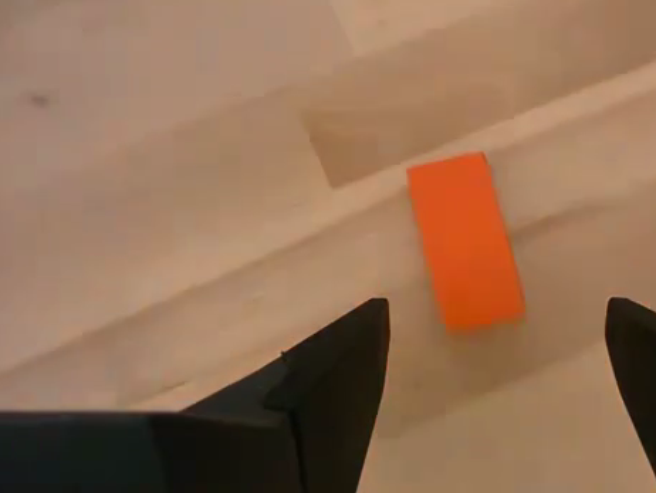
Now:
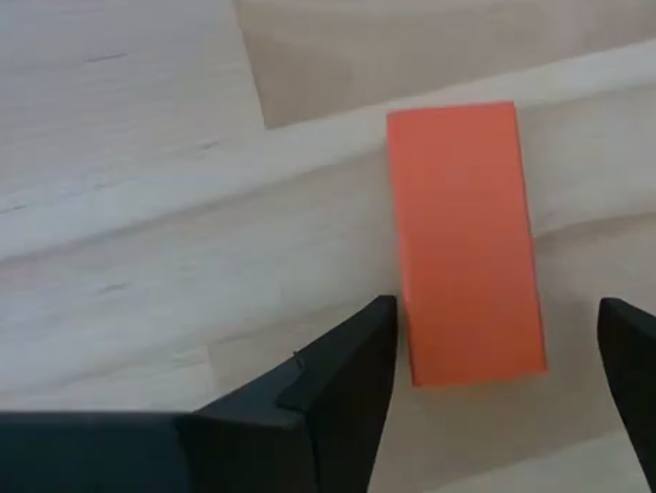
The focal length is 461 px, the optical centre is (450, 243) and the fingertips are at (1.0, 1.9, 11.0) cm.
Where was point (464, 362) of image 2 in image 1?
[473, 316]
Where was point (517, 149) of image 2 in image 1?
[490, 182]
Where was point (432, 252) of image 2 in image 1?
[445, 252]
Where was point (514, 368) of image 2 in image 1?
[504, 316]
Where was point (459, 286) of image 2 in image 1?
[464, 270]
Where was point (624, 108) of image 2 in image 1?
[560, 141]
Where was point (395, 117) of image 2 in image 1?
[411, 170]
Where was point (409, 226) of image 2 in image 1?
[428, 240]
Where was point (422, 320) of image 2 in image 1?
[443, 298]
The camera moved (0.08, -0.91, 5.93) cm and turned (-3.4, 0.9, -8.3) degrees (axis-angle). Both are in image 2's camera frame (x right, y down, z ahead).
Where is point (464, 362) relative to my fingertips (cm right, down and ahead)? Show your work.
Same point in image 1: (473, 316)
Lens distortion: small
Corrected for the turn = (473, 316) rotated by (3.4, -0.9, 8.3) degrees = (457, 290)
Parallax in y = 290 - 362 = -72 px
Pixels from centre = 290 - 243 = 47 px
Depth = (focal length * move down - pixels from centre * move ahead) / parallax = (461 * (-0.91) - 47 * 5.93) / (-72) = (-419.51 - 278.71) / (-72) = -698.22 / (-72) = 9.7 cm
Right of the camera = (x - centre x) * depth / focal length = (464 - 450) * 9.7 / 461 = 0.3 cm
Down from the camera = (y - centre y) * depth / focal length = (362 - 243) * 9.7 / 461 = 2.5 cm
Offset = (right, down, depth) - fingertips = (0.3, 2.5, 9.7) - (1.0, 1.9, 11.0) = (-0.7, 0.6, -1.3) cm
Between the fingers? yes
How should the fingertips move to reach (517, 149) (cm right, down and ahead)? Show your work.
Same point in image 1: (490, 182)
Lens distortion: small
Corrected for the turn = (490, 182) rotated by (3.4, -0.9, 8.3) degrees = (494, 160)
Parallax in x = 494 - 517 = -23 px
Pixels from centre = 494 - 450 = 44 px
Depth = (focal length * move right - pixels from centre * move ahead) / parallax = (461 * 0.08 - 44 * 5.93) / (-23) = (36.88 - 260.92) / (-23) = -224.04 / (-23) = 9.7 cm
Right of the camera = (x - centre x) * depth / focal length = (517 - 450) * 9.7 / 461 = 1.4 cm
Down from the camera = (y - centre y) * depth / focal length = (149 - 243) * 9.7 / 461 = -2.0 cm
Offset = (right, down, depth) - fingertips = (1.4, -2.0, 9.7) - (1.0, 1.9, 11.0) = (0.4, -3.9, -1.3) cm
Between the fingers? no
